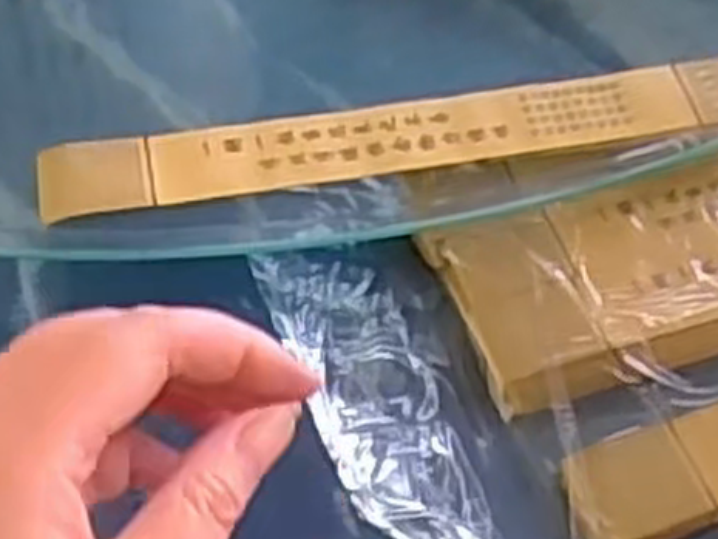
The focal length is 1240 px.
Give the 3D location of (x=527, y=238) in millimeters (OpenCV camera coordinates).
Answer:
(57, -10, 414)

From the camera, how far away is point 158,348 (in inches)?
11.12

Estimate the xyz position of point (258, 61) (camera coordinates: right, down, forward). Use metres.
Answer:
(-0.039, -0.081, 0.481)

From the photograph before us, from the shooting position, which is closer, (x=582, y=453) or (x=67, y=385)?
(x=67, y=385)

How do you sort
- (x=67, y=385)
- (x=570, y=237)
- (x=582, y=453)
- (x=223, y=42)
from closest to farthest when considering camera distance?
(x=67, y=385) → (x=582, y=453) → (x=570, y=237) → (x=223, y=42)

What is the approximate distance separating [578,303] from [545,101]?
77mm

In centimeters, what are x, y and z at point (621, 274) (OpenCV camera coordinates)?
(8.7, 0.2, 40.7)

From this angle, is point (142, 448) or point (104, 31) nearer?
point (142, 448)

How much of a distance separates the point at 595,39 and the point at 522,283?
0.452 ft

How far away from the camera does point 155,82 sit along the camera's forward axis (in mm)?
472

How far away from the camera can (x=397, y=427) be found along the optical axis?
38.8 cm

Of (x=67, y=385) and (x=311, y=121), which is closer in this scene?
(x=67, y=385)

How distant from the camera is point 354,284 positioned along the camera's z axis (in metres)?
0.42

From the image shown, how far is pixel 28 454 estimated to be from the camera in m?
0.26

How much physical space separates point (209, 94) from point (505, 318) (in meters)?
0.15

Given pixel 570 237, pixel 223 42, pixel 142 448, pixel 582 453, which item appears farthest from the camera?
pixel 223 42

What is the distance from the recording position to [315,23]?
19.40 inches

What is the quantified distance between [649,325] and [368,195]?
10.7cm

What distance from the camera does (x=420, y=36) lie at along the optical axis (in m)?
0.49

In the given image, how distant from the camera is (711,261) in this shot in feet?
1.34

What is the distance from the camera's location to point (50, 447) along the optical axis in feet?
0.85

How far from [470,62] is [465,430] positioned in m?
0.17

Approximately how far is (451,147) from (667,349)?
0.323 ft
